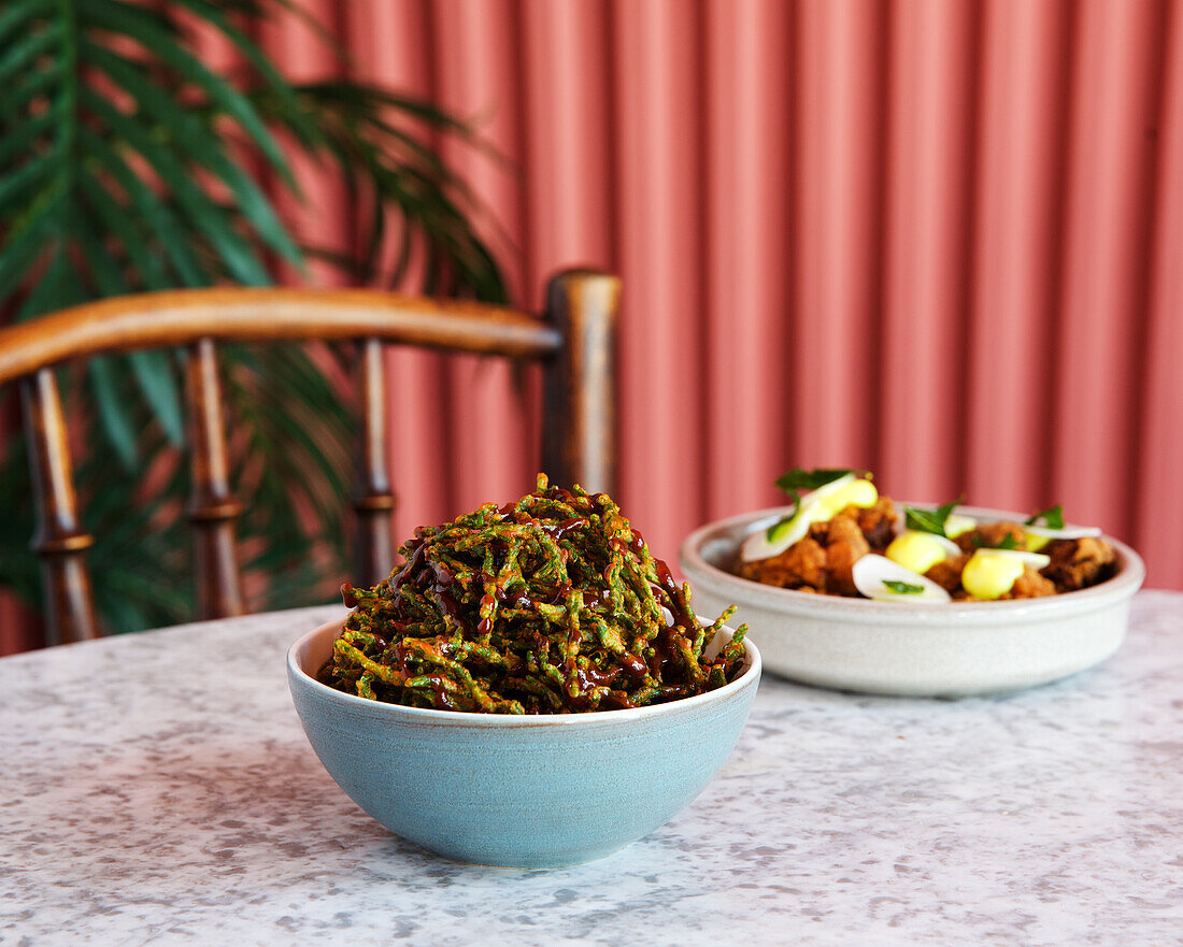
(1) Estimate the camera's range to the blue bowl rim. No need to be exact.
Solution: From the lens, the blue bowl rim is about 586 millimeters away.
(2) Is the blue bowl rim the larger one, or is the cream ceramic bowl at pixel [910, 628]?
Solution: Judging true size, the larger of the blue bowl rim and the cream ceramic bowl at pixel [910, 628] is the cream ceramic bowl.
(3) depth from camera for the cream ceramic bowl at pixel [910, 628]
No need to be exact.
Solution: Judging by eye, the cream ceramic bowl at pixel [910, 628] is 785 millimeters from the camera.
